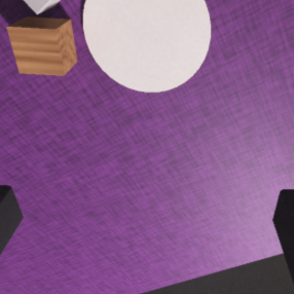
Give the depth of the coaster seen at [146, 25] relative to the camera. Report lengths in centimeters. Return JSON.
Answer:
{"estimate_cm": 22.9}
Give the depth of the point at [36, 186] relative to the camera. Report lengths in centimeters. Return JSON.
Answer:
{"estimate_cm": 34.5}
Give the depth of the cube seen at [43, 45] relative to the camera. Report lengths in centimeters. Return JSON.
Answer:
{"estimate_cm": 22.0}
Give the depth of the point at [210, 12] relative to the camera. Report lengths in centimeters. Return JSON.
Answer:
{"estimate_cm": 22.1}
Give the depth of the point at [81, 79] relative to the camera. Report lengths in centimeters. Return JSON.
Answer:
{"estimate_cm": 26.6}
Give the depth of the point at [39, 189] relative to the camera. Report lengths in centimeters. Return JSON.
Answer:
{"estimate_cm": 34.8}
closer one? the point at [126, 12] / the point at [228, 116]
Return JSON.
Answer:
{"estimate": "point at [126, 12]"}
